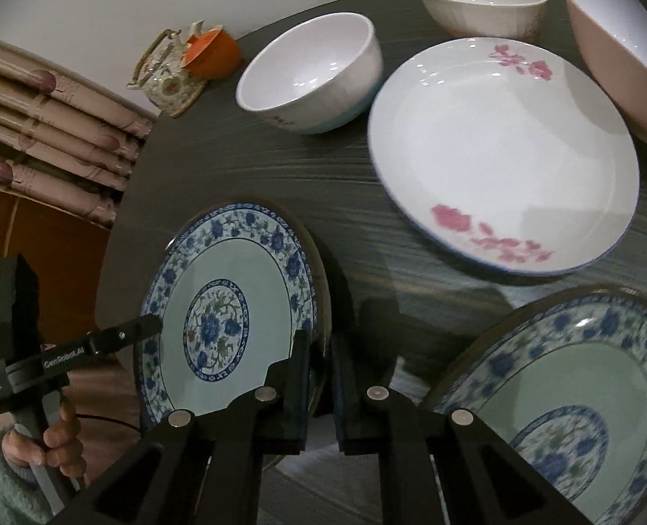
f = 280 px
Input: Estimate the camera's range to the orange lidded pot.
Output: roughly 10.9 inches
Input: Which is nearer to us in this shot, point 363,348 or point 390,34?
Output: point 363,348
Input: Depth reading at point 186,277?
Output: roughly 8.3 inches
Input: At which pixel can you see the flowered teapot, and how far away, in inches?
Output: 168,79, 12.4 inches
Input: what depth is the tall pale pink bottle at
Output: I can't find the tall pale pink bottle in this picture.
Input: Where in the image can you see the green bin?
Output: No green bin in view, so I can't say.
